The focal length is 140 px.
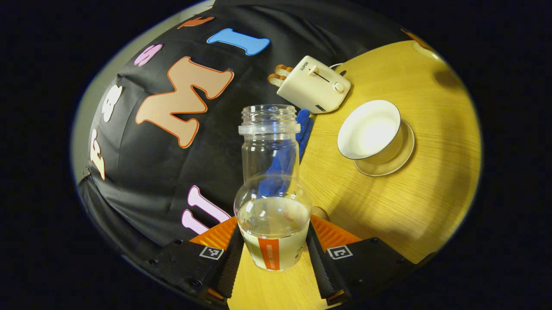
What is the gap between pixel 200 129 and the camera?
1.396ft

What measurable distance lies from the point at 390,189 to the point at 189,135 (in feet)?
1.797

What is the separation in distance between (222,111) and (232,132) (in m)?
0.098

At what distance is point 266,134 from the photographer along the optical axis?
0.251ft

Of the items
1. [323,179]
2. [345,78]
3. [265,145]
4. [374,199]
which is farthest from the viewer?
[345,78]

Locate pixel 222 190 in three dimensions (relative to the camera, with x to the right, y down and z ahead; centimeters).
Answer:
(-21.2, 14.4, 51.2)

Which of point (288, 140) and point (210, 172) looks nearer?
point (288, 140)

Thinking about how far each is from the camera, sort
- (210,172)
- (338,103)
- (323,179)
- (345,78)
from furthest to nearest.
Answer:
(210,172), (345,78), (338,103), (323,179)

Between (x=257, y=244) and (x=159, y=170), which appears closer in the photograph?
(x=257, y=244)

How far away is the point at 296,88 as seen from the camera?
28.7 centimetres

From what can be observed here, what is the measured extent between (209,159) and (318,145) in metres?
0.376

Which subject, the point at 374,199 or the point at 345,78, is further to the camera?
the point at 345,78

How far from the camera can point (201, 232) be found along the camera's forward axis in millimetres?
475

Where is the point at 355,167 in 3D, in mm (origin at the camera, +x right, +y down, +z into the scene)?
(119, 14, 182)

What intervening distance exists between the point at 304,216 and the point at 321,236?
28 millimetres

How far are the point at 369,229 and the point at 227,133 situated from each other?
19.12 inches

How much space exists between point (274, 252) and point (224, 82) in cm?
54.3

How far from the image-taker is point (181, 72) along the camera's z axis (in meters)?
0.329

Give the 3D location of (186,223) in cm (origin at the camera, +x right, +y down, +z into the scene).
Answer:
(-40.6, 33.5, 46.9)

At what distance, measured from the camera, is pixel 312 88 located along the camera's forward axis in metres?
0.271

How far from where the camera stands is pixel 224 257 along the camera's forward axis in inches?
2.40

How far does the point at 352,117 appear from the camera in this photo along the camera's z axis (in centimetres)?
15.8

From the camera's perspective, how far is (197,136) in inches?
16.86
